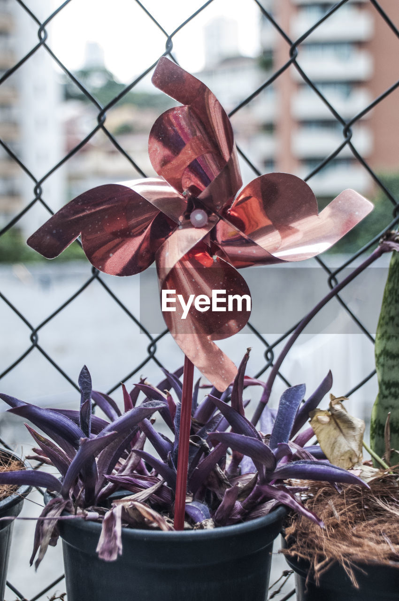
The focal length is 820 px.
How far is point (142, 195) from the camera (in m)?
0.552
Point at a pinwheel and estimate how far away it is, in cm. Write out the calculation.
Location: (198, 220)
Edge pixels: (78, 196), (328, 247)
Size in pixels = √((328 − 78)² + (247 − 196)²) = 255 px
Actual size ≈ 17.6 cm
Depth = focal length × actual size / size in pixels = 820 × 17.6 / 255 = 56.6 cm
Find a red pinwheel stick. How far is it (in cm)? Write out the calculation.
Location: (183, 445)
Edge pixels: (178, 529), (188, 358)
Size in pixels = √((188 − 178)² + (529 − 358)²) = 171 px
Actual size ≈ 12.1 cm
Depth = focal length × actual size / size in pixels = 820 × 12.1 / 171 = 58.0 cm
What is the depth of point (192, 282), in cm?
55.8
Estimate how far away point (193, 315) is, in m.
0.550
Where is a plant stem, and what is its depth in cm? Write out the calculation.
Location: (309, 316)
Edge pixels: (252, 420), (385, 240)
Size in pixels = √((385 − 252)² + (420 − 240)²) = 224 px
Actual size ≈ 17.9 cm
Depth = focal length × actual size / size in pixels = 820 × 17.9 / 224 = 65.5 cm
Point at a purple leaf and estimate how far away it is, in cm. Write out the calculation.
Location: (315, 472)
Edge pixels: (268, 474), (368, 485)
Size in pixels = √((368 − 268)² + (485 − 474)²) = 101 px
Actual size ≈ 7.1 cm
Depth = focal length × actual size / size in pixels = 820 × 7.1 / 101 = 57.6 cm
